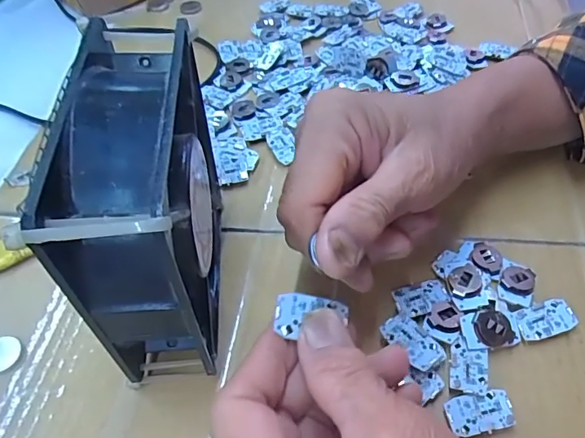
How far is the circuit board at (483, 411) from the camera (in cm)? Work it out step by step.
Opposite edges: (447, 421), (512, 405)
Physical size ≈ 3.1 cm
Size in pixels = √((512 - 447)² + (421 - 405)²) = 67 px
Focal length ≈ 470 px
Depth = focal length × physical size / size in pixels = 470 × 3.1 / 67 = 21.7 cm
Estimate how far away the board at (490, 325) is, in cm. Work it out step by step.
Opposite edges: (460, 329), (517, 329)
Physical size ≈ 2.8 cm
Size in pixels = 517 - 460 = 57 px
Depth = focal length × physical size / size in pixels = 470 × 2.8 / 57 = 23.1 cm
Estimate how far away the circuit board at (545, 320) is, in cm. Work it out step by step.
Opposite edges: (518, 330), (574, 311)
Physical size ≈ 3.0 cm
Size in pixels = √((574 - 518)² + (330 - 311)²) = 59 px
Depth = focal length × physical size / size in pixels = 470 × 3.0 / 59 = 23.9 cm
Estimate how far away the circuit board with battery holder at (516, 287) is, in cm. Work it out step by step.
Opposite edges: (516, 263), (516, 307)
Physical size ≈ 2.4 cm
Size in pixels = 307 - 263 = 44 px
Depth = focal length × physical size / size in pixels = 470 × 2.4 / 44 = 25.6 cm
